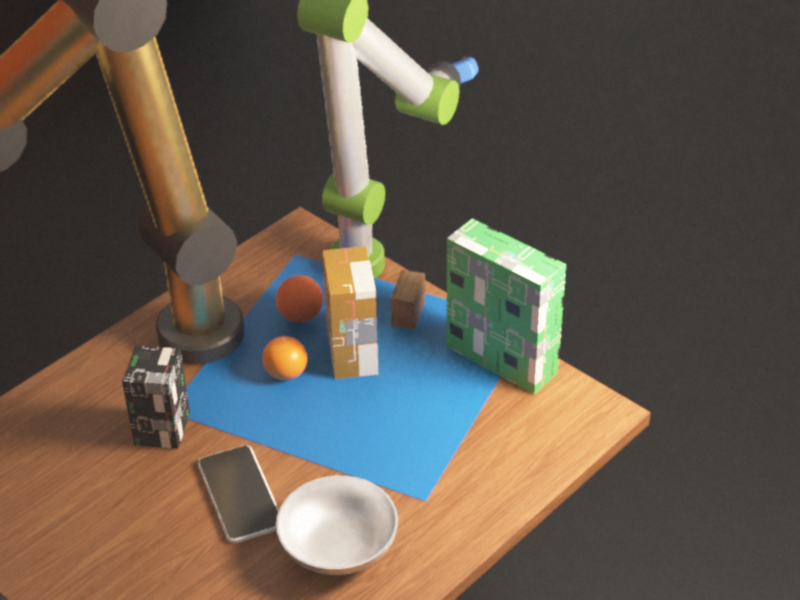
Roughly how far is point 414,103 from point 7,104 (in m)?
0.604

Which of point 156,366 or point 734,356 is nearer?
point 156,366

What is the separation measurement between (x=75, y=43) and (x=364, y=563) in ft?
2.432

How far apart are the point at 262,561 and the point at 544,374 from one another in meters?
0.501

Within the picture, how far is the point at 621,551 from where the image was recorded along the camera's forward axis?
2737mm

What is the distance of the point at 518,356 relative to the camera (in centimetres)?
214.3

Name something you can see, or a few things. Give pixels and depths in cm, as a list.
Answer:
- phone (239, 493): 202.4 cm
- ball (299, 298): 224.3 cm

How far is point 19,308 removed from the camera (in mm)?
3272

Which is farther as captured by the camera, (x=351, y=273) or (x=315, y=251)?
(x=315, y=251)

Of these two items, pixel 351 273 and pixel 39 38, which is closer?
pixel 39 38

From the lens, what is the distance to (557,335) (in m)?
2.141

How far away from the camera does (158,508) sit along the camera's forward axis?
6.619ft

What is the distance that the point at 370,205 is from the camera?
2273mm

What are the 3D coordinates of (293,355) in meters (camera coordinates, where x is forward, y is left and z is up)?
(2.162, 0.154, -0.080)

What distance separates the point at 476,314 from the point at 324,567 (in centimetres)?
46.7

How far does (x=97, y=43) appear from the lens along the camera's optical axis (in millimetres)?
1863

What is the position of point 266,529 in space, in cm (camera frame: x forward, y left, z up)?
(197.6, 17.6, -30.3)

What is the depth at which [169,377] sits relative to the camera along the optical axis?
6.641ft
